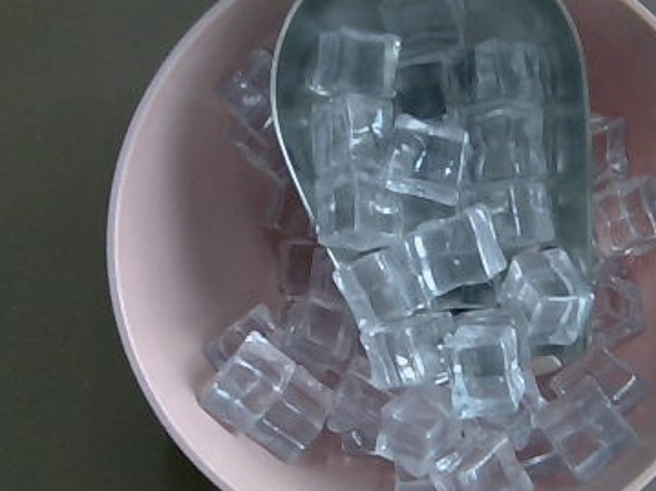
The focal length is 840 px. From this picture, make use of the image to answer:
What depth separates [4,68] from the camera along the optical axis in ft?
1.281

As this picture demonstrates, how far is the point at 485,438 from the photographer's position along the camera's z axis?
271 millimetres

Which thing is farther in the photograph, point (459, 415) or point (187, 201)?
point (187, 201)

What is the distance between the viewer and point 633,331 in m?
0.303

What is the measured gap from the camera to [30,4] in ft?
1.291

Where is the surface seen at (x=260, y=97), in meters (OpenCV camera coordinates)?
(-0.024, -0.052, 0.306)

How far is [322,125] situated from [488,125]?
5.5cm

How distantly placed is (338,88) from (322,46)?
0.047ft

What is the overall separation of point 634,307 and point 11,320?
25.8 centimetres

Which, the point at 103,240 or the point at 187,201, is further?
the point at 103,240

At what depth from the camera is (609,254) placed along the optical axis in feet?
0.990

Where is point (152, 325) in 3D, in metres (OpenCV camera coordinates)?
(-0.058, 0.027, 0.284)

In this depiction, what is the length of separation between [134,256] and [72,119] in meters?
0.128

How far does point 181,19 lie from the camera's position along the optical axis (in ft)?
1.265

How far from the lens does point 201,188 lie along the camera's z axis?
12.38 inches

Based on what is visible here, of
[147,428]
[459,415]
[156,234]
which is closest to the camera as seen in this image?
[459,415]

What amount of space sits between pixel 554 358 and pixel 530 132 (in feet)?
0.246

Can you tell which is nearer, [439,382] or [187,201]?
[439,382]

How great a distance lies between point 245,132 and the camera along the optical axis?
0.315 meters

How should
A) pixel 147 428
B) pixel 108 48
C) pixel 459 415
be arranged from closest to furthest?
pixel 459 415, pixel 147 428, pixel 108 48

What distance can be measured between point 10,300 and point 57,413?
0.175ft

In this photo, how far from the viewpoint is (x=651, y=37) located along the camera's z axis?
0.267 m

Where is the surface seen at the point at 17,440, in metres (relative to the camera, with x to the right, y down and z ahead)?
(-0.131, 0.083, 0.365)
